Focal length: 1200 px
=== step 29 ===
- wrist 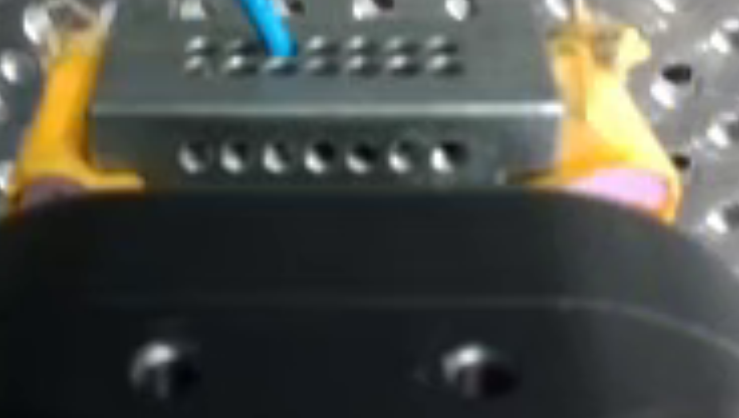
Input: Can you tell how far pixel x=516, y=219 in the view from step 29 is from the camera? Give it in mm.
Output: 93
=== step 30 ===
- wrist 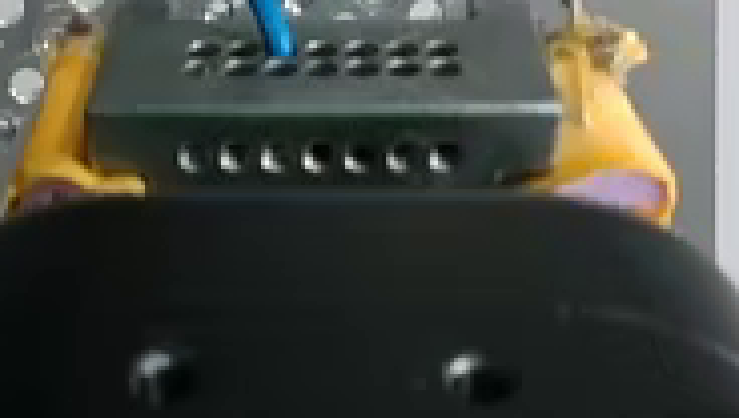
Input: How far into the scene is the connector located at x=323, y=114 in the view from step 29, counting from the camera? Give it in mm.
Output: 118
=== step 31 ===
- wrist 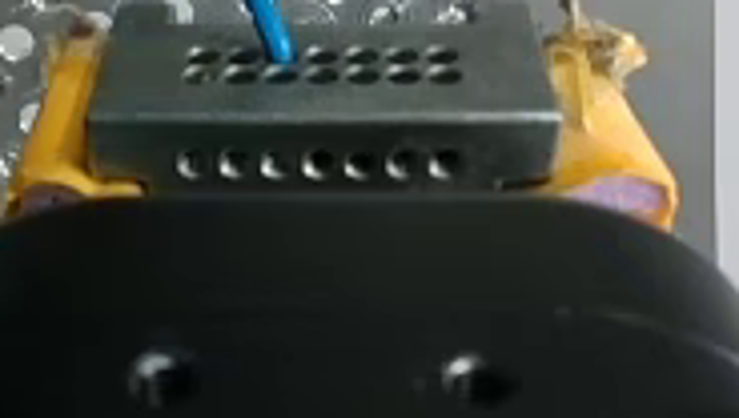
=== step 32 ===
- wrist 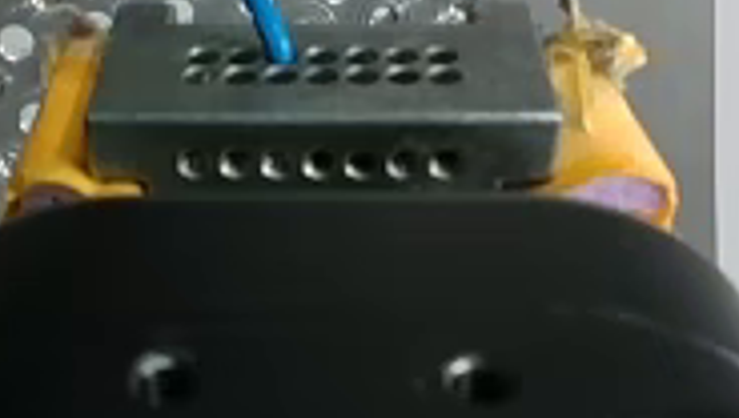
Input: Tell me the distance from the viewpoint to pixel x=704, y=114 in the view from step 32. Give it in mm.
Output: 325
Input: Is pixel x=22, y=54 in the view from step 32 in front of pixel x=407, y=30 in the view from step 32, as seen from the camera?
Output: no
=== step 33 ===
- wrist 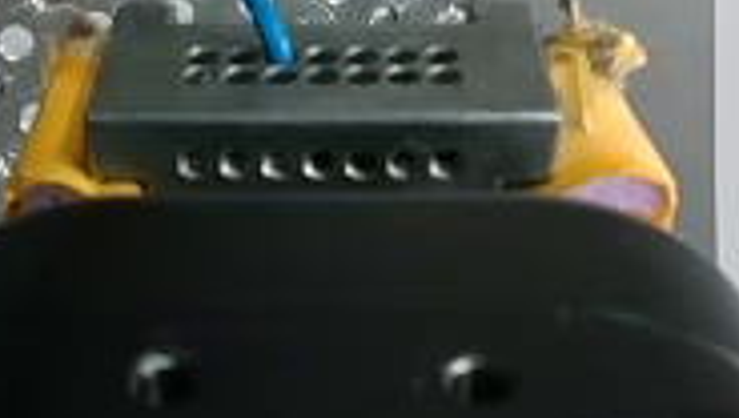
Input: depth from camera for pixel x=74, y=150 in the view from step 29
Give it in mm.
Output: 121
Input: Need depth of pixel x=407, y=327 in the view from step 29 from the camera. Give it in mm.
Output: 81
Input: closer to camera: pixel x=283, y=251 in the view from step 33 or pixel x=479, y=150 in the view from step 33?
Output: pixel x=283, y=251 in the view from step 33
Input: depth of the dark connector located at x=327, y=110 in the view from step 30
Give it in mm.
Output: 120
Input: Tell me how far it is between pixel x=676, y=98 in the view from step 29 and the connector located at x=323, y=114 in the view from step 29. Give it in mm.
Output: 151
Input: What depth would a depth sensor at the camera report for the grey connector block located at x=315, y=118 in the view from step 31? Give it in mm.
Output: 121
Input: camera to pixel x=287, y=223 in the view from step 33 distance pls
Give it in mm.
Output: 95
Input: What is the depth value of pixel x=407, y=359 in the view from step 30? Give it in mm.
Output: 80
